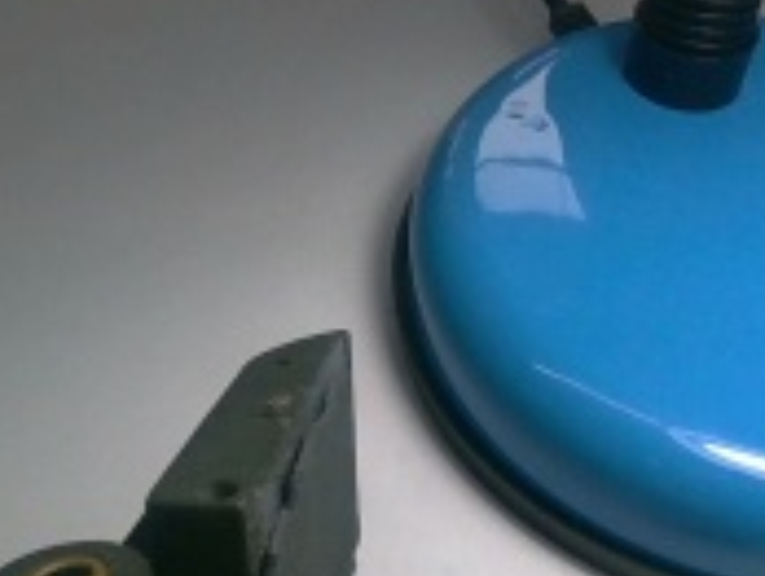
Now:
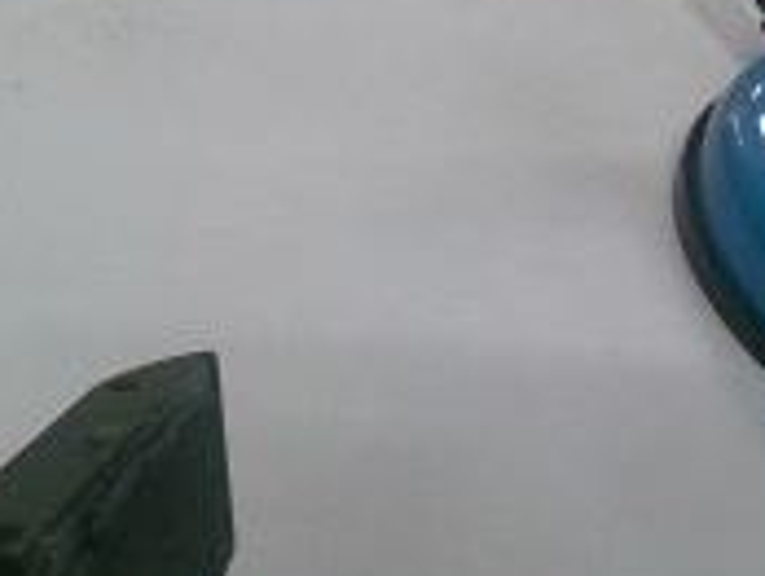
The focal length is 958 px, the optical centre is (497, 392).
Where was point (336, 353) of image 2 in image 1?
out of view
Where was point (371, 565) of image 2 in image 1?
out of view
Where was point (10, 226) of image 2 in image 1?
out of view
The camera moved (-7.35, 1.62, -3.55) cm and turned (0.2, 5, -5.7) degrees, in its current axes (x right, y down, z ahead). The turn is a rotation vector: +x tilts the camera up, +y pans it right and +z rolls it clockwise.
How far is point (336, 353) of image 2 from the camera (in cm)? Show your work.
In image 1: out of view, so can't triangulate
Depth by eye ≈ 17.5 cm
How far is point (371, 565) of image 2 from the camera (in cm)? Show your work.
In image 1: out of view, so can't triangulate
Depth by eye ≈ 15.0 cm
